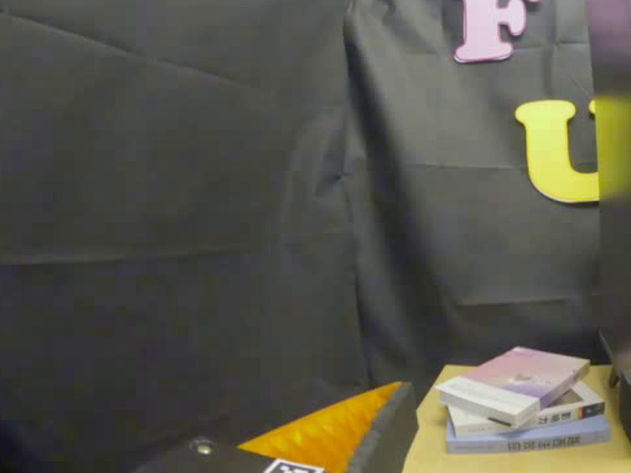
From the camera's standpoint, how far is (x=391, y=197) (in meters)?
1.13

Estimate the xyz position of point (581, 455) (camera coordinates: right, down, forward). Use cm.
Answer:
(33.7, 41.0, 46.3)

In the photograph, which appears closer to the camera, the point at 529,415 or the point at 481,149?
the point at 529,415

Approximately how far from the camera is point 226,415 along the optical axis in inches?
31.87

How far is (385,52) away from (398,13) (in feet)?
0.61

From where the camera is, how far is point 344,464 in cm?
11.3

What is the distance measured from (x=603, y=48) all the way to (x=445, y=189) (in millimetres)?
619

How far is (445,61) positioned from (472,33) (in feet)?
0.49

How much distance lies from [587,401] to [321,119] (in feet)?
3.36

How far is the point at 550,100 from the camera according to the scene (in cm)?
95.3

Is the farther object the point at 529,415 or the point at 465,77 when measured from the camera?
the point at 465,77

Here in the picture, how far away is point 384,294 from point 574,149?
70.6 cm

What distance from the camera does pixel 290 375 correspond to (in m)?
0.97

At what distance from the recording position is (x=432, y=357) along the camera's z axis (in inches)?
43.28

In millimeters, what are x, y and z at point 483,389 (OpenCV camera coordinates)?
(243, 295, 603)

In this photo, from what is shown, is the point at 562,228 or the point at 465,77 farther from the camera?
the point at 465,77

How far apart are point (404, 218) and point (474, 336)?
410mm

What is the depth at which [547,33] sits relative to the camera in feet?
3.16

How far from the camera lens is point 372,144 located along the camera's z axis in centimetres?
116.5

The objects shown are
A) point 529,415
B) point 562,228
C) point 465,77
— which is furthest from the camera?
point 465,77

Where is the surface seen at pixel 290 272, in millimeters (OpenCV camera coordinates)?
(-64, 100, 1025)

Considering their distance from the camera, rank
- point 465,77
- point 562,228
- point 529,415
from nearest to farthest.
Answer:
1. point 529,415
2. point 562,228
3. point 465,77

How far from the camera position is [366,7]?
124.9cm
